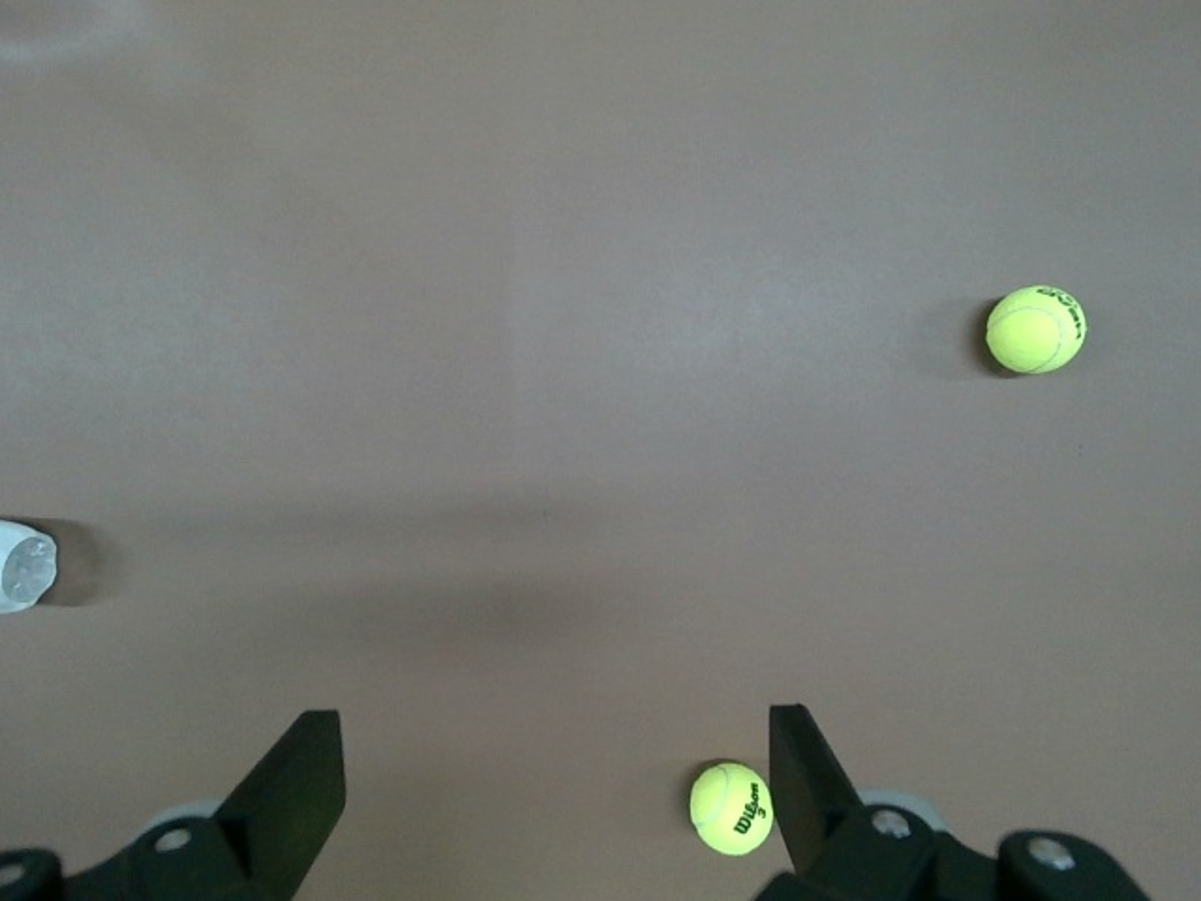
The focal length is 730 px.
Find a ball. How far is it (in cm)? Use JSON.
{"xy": [1036, 327], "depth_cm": 53.0}
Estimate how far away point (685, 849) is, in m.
0.634
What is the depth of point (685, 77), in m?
0.575
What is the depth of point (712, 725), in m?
0.623
